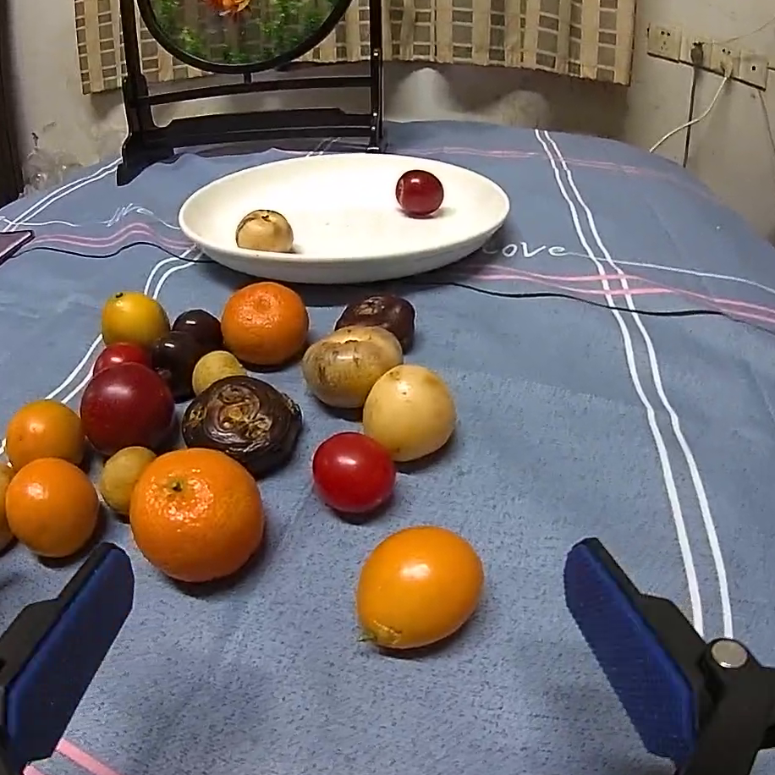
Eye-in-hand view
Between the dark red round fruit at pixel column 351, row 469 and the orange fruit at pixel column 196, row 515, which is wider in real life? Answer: The orange fruit
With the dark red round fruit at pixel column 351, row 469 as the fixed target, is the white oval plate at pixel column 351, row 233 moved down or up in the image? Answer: Down
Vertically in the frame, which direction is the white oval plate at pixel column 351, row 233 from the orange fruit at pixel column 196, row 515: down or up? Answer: Up
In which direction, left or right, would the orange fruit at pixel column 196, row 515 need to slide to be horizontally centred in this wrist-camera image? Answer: Right
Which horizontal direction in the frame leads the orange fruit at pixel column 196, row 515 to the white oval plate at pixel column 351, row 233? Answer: Right
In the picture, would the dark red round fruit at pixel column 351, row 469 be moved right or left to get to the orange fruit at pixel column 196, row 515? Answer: Left
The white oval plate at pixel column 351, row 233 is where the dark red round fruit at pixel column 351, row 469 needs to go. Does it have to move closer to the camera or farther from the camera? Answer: Farther
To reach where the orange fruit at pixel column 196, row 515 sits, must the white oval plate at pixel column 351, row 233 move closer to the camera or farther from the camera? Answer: Closer
